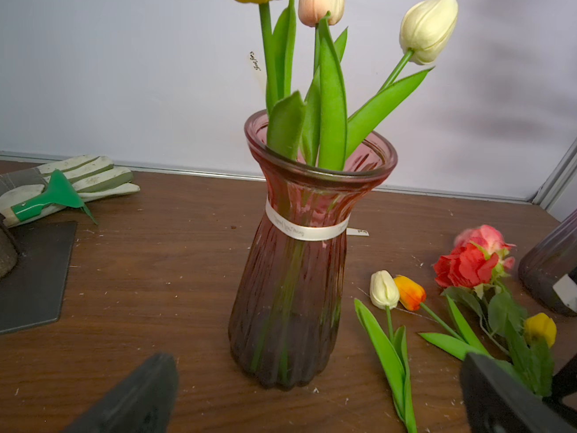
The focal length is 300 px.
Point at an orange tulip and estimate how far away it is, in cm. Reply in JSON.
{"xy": [413, 294], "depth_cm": 37.2}
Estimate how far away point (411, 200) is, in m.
0.61
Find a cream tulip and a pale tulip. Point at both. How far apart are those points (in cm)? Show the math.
Cream tulip: pixel (427, 25), depth ~ 20.1 cm
Pale tulip: pixel (383, 286), depth ~ 37.0 cm
Difference in the image plane ~ 21.7 cm
Depth difference = 37.0 - 20.1 = 16.9 cm
Distance = sqrt(difference in the image plane**2 + depth difference**2) = sqrt(21.7**2 + 16.9**2) = 27.5 cm
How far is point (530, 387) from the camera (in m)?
0.07
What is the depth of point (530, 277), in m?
0.45
